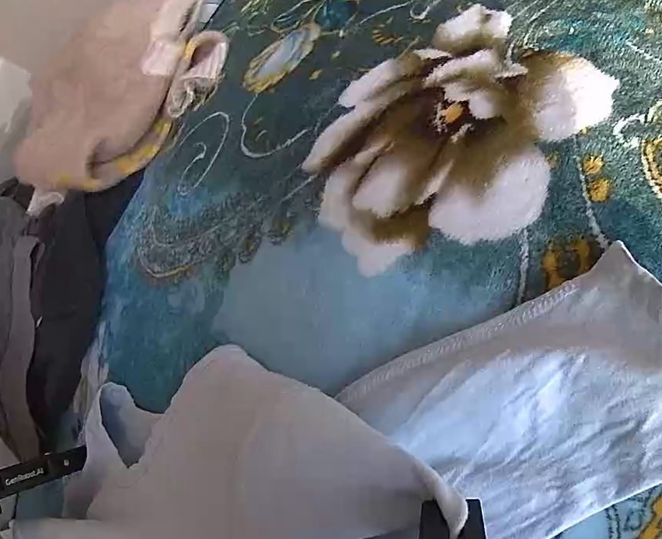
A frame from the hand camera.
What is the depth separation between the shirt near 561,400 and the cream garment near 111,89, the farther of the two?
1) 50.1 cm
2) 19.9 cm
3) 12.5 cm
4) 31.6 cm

4) 31.6 cm

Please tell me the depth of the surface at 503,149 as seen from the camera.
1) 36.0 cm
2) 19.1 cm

2) 19.1 cm

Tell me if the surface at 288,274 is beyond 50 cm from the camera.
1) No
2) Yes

1) No

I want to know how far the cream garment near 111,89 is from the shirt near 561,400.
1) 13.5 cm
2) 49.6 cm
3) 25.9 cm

2) 49.6 cm

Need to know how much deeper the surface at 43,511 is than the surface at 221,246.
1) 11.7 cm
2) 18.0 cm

1) 11.7 cm

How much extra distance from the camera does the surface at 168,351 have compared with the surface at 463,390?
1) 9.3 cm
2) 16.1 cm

2) 16.1 cm

